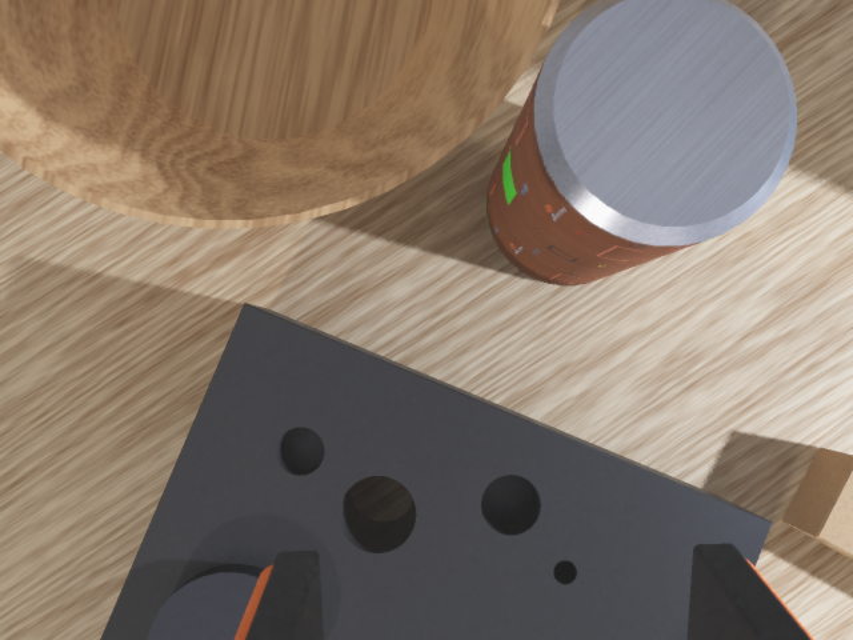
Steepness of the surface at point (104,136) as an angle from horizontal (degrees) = 56 deg
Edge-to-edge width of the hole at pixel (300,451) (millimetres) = 17 mm
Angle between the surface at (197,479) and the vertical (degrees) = 90 deg
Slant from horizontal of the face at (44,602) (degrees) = 0 deg
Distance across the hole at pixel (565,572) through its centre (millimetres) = 8 mm
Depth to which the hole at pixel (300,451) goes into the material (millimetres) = 13 mm
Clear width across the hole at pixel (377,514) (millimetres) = 27 mm
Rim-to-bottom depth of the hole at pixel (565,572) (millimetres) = 12 mm
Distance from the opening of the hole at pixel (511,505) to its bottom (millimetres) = 16 mm
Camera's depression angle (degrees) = 87 deg
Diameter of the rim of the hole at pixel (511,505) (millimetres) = 21 mm
